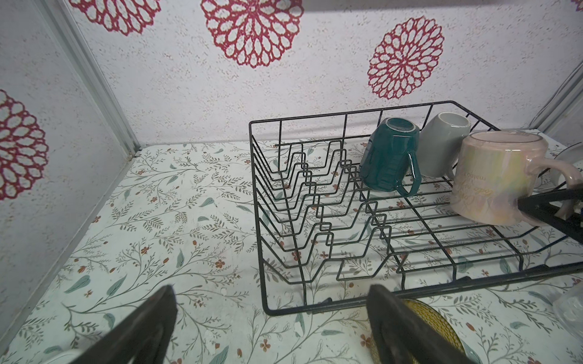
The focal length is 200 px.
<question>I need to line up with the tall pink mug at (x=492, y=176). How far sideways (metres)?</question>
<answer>0.305 metres right.</answer>
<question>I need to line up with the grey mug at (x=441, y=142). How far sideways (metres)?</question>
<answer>0.298 metres right.</answer>
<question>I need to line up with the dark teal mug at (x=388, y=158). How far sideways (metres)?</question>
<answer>0.192 metres right.</answer>
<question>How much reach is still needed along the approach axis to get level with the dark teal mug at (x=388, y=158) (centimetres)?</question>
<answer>26.9 centimetres.</answer>
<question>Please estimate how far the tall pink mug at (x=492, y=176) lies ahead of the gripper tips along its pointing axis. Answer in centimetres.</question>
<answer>19.8 centimetres.</answer>
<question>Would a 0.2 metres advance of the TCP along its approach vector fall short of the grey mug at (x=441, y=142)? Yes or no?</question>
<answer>Yes.</answer>
